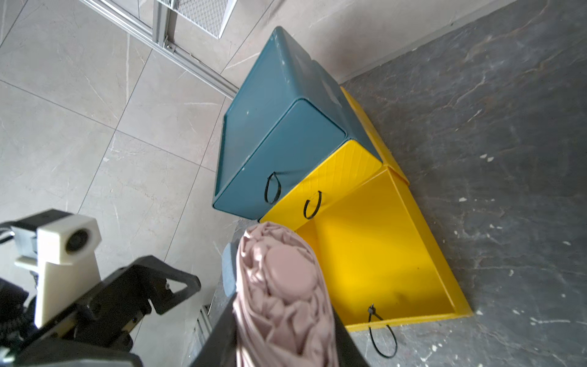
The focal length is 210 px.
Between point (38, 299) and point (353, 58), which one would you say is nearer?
point (38, 299)

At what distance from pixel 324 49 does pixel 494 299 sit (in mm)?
500

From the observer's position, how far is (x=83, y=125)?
55.8 cm

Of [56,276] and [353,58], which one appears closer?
[56,276]

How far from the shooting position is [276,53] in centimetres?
26.8

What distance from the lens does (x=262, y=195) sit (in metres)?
0.278

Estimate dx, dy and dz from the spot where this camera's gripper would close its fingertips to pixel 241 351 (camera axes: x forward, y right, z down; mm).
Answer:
(-31, -14, -2)

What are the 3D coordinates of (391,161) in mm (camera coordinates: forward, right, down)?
(292, 154, -29)

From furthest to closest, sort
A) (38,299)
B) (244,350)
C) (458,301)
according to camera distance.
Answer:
1. (458,301)
2. (38,299)
3. (244,350)

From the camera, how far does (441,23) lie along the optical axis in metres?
0.356

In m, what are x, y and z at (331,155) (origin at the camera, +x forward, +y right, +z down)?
(0.237, 0.056, -0.031)

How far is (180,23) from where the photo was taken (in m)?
0.569

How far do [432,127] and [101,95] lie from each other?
0.799 meters

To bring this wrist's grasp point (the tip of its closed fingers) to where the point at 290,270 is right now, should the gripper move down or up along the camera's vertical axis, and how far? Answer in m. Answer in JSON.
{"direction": "up", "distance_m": 0.021}

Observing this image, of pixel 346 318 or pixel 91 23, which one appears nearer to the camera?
pixel 346 318

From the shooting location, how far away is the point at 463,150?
0.264 meters

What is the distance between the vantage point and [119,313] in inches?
8.19

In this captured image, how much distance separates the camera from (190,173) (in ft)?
2.335

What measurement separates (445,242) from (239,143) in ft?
0.928

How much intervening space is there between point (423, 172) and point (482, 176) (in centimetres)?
6.2

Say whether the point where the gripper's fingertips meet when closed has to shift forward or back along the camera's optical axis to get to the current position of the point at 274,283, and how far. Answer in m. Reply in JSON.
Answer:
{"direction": "back", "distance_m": 0.024}

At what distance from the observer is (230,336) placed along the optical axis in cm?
6.8

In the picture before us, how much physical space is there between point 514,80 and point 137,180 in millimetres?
822

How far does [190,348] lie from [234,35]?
36.11 inches

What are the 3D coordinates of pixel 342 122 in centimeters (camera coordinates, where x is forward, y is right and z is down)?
(22.7, 6.6, -6.3)

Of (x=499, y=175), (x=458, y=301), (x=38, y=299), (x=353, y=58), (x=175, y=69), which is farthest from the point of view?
(x=175, y=69)

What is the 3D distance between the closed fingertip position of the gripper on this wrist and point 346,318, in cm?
27.5
